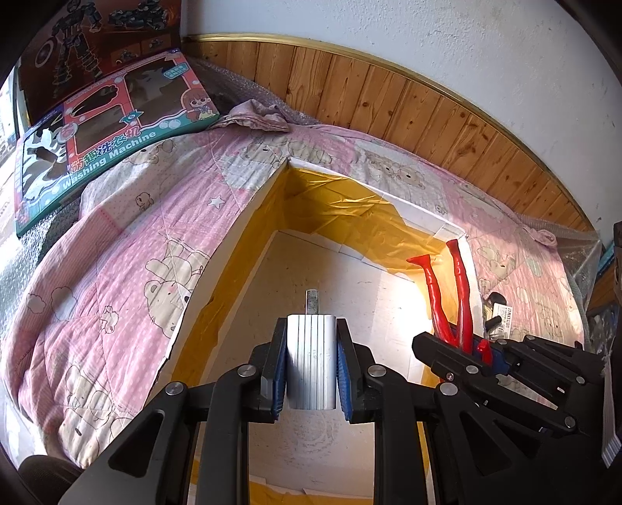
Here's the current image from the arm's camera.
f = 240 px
| the silver plug adapter seen at [311, 361] range from camera | 3.8in. |
| the open box seen at [248, 218] z distance from camera | 8.0in. |
| closest to lens, point [425, 339] or the pink bear-print quilt seen at [128, 240] | Point [425, 339]. |
| point [505, 183] camera depth | 20.4in. |
| measured depth of point [154, 136] | 12.6in. |
| depth at point [261, 426] | 7.6in. |
